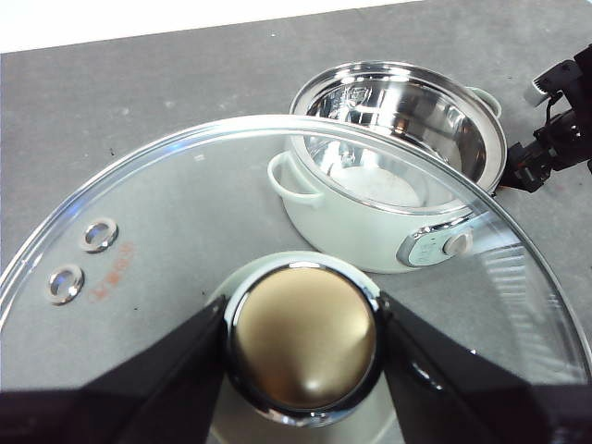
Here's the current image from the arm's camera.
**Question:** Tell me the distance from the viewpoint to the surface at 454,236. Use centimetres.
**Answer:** 41.9

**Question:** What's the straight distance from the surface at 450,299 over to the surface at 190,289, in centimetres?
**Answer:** 29.9

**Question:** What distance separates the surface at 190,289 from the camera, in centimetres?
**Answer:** 47.2

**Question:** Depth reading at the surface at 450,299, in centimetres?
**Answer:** 49.0

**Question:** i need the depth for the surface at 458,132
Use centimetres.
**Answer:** 51.7

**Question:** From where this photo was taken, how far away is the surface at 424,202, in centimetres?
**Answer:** 47.3

